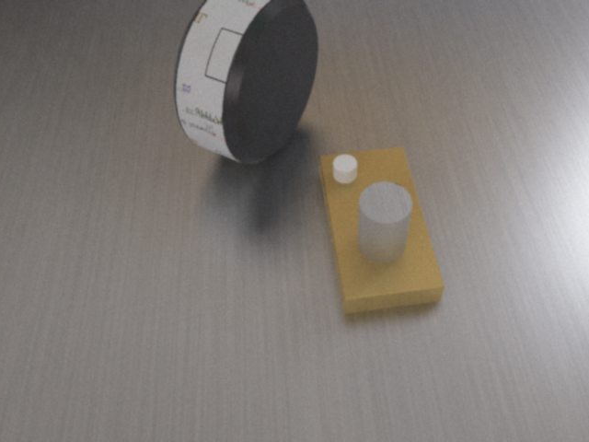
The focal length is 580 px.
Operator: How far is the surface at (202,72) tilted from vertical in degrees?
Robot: 38 degrees
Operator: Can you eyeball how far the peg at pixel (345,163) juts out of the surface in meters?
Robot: 0.008 m
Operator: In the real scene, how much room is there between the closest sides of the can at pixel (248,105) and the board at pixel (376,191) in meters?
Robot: 0.025 m
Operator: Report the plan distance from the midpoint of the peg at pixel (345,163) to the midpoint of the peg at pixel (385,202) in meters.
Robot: 0.045 m
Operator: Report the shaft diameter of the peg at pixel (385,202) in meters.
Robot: 0.022 m
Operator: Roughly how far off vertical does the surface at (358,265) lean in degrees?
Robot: 90 degrees
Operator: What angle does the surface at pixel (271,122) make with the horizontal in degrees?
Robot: 90 degrees
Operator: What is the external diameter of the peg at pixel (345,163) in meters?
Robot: 0.012 m
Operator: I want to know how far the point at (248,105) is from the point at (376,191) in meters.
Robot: 0.073 m
